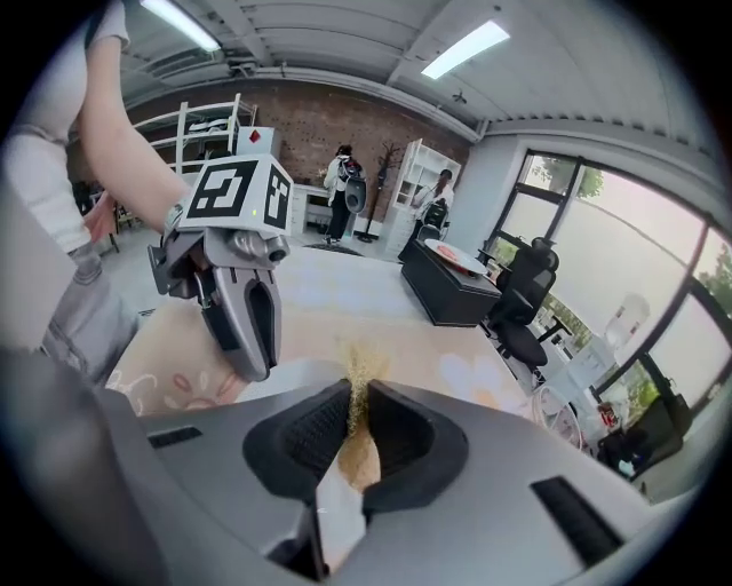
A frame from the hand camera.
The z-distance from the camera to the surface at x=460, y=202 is 270 centimeters.
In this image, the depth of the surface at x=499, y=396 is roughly 21 centimeters.
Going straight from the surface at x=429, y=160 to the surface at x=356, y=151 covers 123 centimeters.
